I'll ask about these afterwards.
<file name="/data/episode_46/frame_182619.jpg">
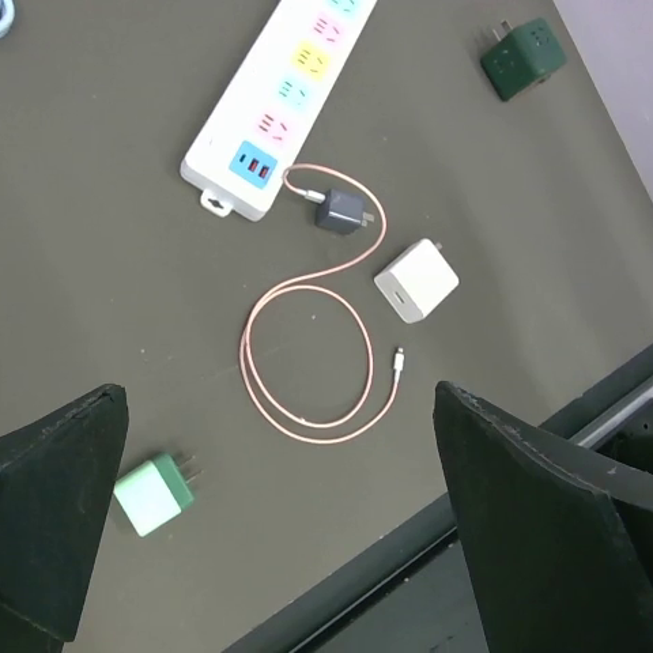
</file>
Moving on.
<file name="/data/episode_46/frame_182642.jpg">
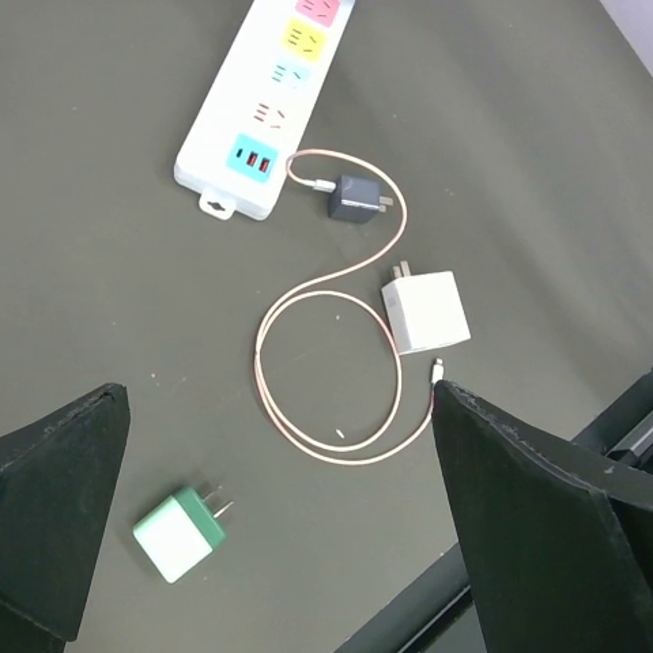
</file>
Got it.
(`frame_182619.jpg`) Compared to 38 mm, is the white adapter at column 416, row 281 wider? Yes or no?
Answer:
Yes.
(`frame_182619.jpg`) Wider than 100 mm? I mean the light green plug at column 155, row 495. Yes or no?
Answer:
No.
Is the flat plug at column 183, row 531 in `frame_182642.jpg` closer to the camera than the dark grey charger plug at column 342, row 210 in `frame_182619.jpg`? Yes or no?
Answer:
Yes.
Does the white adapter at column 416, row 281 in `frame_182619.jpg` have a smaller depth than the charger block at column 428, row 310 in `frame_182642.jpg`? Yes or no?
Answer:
No.
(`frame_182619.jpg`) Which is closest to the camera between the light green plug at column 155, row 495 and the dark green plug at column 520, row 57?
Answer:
The light green plug.
